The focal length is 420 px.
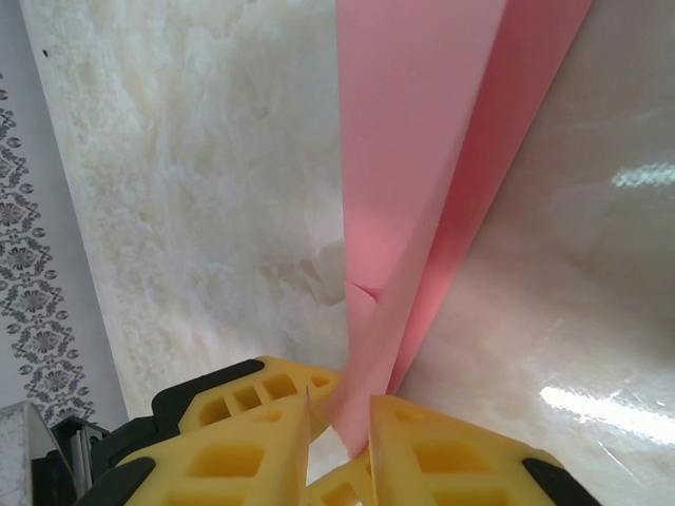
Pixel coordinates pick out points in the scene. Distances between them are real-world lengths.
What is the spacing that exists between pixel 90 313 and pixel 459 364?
0.573m

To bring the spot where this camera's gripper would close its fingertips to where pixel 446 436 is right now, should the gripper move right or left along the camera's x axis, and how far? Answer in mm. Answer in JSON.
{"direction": "right", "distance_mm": 18}

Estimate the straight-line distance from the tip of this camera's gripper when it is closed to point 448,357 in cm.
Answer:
5.4

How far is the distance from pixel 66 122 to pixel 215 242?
1.074ft

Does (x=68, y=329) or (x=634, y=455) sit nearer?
(x=634, y=455)

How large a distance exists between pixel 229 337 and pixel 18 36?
0.504 m

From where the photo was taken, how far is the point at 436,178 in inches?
4.67

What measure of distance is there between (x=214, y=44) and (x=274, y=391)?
0.159m

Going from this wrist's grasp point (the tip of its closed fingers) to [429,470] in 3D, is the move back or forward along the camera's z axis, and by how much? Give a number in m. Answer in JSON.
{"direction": "back", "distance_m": 0.022}

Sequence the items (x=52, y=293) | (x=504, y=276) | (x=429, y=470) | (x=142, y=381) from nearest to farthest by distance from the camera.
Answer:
(x=429, y=470), (x=504, y=276), (x=142, y=381), (x=52, y=293)

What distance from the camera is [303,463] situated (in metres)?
0.083

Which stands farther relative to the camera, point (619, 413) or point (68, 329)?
point (68, 329)

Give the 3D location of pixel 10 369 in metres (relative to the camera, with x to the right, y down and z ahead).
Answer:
(-0.416, 0.142, 0.521)

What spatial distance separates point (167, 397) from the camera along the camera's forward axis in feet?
0.449

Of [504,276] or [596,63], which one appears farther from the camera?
[504,276]

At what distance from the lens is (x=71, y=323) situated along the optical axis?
55.1 cm

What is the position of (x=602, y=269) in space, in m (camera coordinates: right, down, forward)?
(0.061, 0.003, 0.095)

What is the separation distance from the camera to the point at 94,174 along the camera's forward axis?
40.7cm

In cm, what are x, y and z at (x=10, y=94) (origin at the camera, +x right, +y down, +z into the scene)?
(-39.6, -19.7, 49.6)

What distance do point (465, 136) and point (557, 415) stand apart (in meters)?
0.079

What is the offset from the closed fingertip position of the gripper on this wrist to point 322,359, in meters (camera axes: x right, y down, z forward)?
(-0.008, 0.011, 0.094)

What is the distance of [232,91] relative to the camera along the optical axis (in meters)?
0.191

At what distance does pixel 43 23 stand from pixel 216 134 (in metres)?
0.356

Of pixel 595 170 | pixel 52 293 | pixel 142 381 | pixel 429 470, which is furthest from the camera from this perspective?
pixel 52 293

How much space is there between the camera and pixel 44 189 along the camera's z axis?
0.523m

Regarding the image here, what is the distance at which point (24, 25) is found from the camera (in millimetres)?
488

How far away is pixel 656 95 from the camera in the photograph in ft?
0.266
